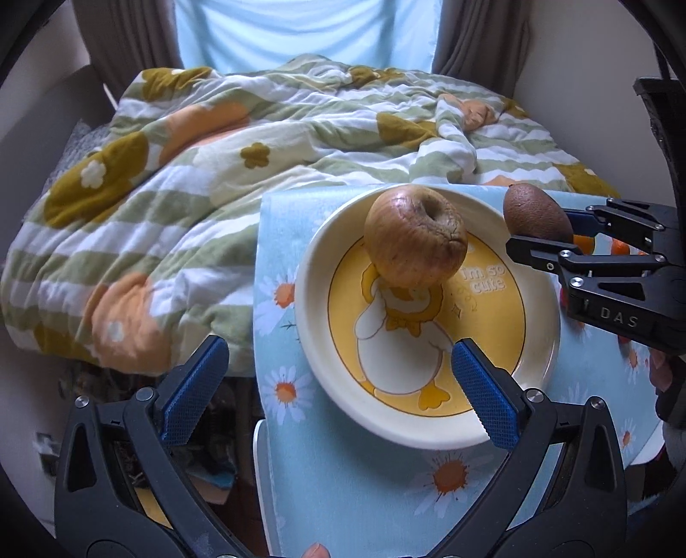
> Along the viewing direction, how far away is the spot at 339,360? (Unit: inches) Return JSON.
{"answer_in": 6.4}
> Along the viewing direction, how far away is the spot at 202,112? (Unit: inches) Return JSON.
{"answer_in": 20.6}
> Along the viewing direction, how far away is the spot at 479,125? (Unit: inches) Return JSON.
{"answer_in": 27.6}
